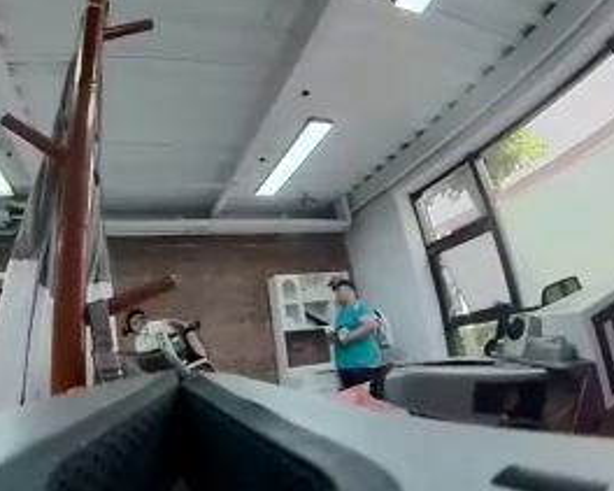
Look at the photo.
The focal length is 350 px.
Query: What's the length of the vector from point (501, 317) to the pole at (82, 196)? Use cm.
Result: 399.1 centimeters.
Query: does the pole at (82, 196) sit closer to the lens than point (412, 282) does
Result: Yes.
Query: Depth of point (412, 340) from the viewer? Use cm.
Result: 418.3 centimeters.
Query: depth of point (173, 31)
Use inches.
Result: 70.5 inches.
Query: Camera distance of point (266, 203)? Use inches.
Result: 177.1 inches.
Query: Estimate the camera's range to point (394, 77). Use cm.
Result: 275.6 centimeters.
